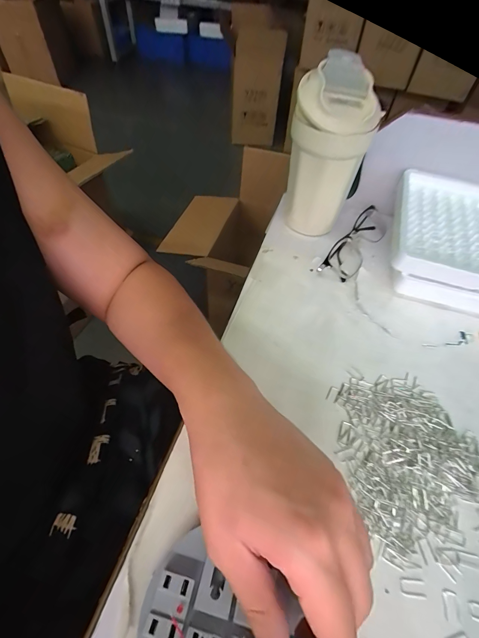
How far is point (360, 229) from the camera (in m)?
0.382
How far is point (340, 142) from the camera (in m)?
0.326
